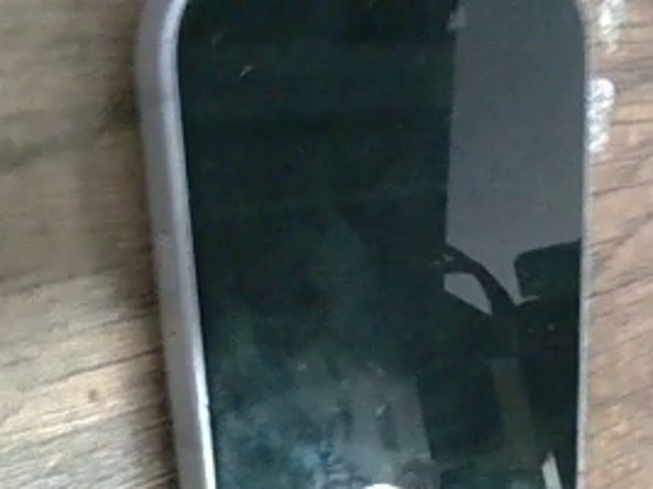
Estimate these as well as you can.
Tell me the distance from the viewpoint to point (x=527, y=130). In cm, please. 14 centimetres
Let me know the depth of point (x=627, y=25). In cm, please. 17 centimetres
Which is more close to camera, point (x=593, y=174) or point (x=519, y=99)? point (x=519, y=99)
Is point (x=94, y=389) set back farther from the camera than point (x=492, y=152)? Answer yes or no. no
